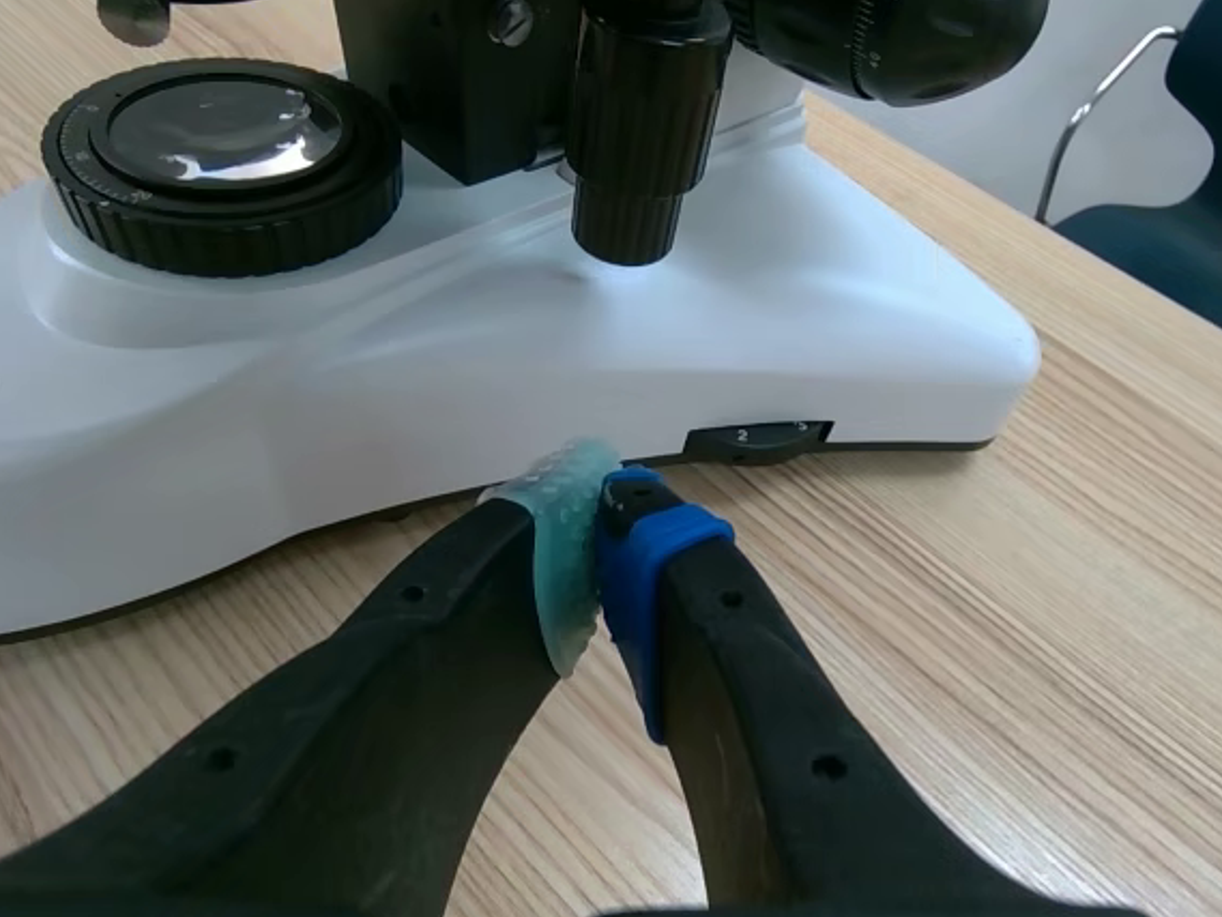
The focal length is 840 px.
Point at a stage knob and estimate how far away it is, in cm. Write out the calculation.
Pixel: (628, 136)
Edges: (569, 107), (715, 123)
Apparent span = √((715 - 569)² + (123 - 107)²) = 147 px
True span ≈ 2.6 cm
Depth = focal length × true span / apparent span = 840 × 2.6 / 147 = 14.9 cm
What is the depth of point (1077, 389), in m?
0.302
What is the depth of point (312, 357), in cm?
16.4
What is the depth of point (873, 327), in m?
0.226
